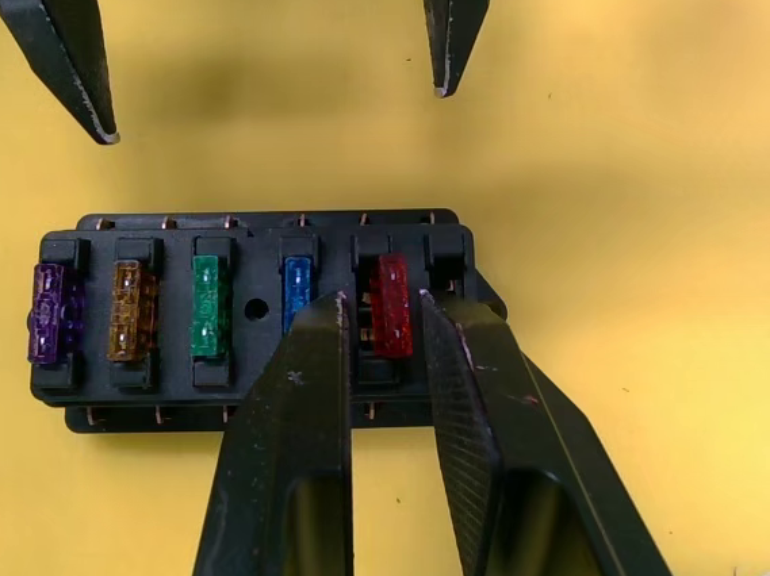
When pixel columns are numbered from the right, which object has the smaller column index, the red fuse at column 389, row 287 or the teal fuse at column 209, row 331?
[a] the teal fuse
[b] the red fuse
[b] the red fuse
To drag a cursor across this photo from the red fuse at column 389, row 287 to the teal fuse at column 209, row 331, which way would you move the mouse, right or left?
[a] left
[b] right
[a] left
